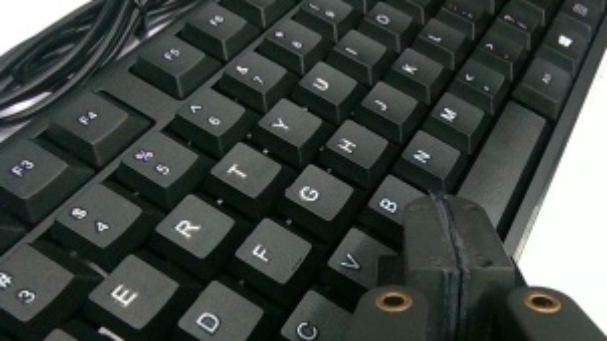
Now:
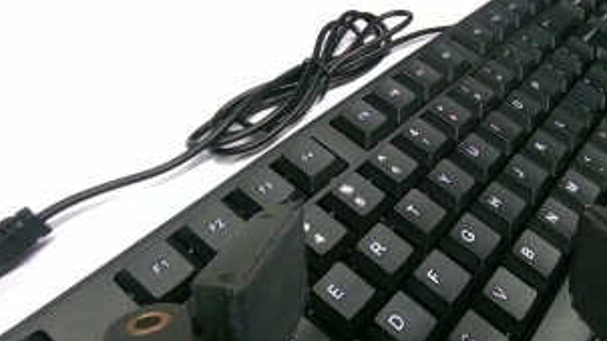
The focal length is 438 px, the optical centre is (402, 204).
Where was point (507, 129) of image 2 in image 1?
[368, 52]
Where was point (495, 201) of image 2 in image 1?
[347, 144]
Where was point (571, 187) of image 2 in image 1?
[448, 115]
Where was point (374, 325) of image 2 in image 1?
[179, 331]
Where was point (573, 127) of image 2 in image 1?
[453, 40]
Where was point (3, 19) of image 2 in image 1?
out of view
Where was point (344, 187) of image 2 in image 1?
[141, 153]
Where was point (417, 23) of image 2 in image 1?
out of view
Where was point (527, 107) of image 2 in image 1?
[395, 21]
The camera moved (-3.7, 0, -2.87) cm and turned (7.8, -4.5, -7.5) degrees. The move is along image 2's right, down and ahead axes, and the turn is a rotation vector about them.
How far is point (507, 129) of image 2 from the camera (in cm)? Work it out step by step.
In image 1: (368, 52)
Lens distortion: small
Without the rotation = (368, 52) rotated by (-7.8, 4.5, 7.5) degrees = (419, 115)
Shift in x = 419 - 507 = -88 px
Pixels from centre = 419 - 402 = 17 px
Depth = (focal length * move right - pixels from centre * move ahead) / shift = (438 * (-3.7) - 17 * (-2.87)) / (-88) = (-1620.6 - (-48.79)) / (-88) = -1571.81 / (-88) = 17.9 cm
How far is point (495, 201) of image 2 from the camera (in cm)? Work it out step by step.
In image 1: (347, 144)
Lens distortion: small
Without the rotation = (347, 144) rotated by (-7.8, 4.5, 7.5) degrees = (386, 200)
Shift in x = 386 - 495 = -109 px
Pixels from centre = 386 - 402 = -16 px
Depth = (focal length * move right - pixels from centre * move ahead) / shift = (438 * (-3.7) - (-16) * (-2.87)) / (-109) = (-1620.6 - 45.92) / (-109) = -1666.52 / (-109) = 15.3 cm
